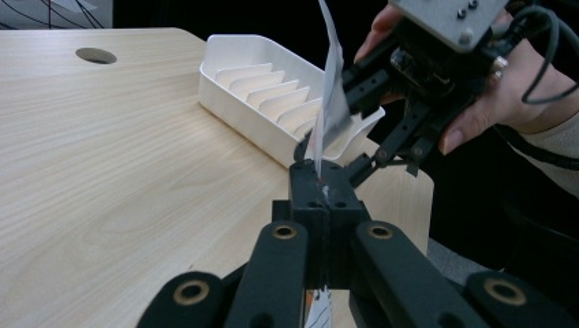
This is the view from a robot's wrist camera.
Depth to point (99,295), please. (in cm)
19.4 cm
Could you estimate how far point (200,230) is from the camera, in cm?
26.2 cm
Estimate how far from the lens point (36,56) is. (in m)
0.373 m
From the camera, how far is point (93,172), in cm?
26.7 cm
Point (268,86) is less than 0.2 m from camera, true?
No
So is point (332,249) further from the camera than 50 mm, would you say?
Yes
